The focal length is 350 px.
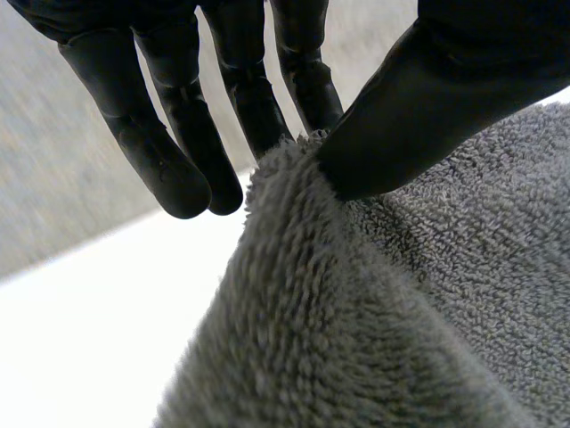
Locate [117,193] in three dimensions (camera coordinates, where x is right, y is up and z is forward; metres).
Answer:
(-0.278, 0.039, 0.573)

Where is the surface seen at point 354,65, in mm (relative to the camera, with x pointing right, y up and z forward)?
(144, 315, 725)

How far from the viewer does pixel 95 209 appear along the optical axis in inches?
22.21

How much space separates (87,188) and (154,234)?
0.14 m

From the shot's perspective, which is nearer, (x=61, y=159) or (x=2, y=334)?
(x=2, y=334)

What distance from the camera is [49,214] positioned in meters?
0.54

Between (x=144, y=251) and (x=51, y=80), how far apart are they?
286 mm

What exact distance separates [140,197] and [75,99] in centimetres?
17.4

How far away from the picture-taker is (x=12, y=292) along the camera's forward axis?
0.48 m

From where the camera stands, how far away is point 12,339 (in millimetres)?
363

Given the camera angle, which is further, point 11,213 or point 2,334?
point 11,213

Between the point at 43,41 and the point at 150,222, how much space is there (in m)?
0.29

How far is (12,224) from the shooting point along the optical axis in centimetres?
51.7

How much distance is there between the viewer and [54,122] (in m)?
0.51

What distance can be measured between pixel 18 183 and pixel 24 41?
0.20m

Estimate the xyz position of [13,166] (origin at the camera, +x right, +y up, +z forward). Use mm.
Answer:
(-395, 74, 503)

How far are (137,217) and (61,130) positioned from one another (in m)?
0.17

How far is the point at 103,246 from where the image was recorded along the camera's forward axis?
53.5 cm

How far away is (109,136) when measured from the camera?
550 millimetres

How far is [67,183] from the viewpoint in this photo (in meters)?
0.54
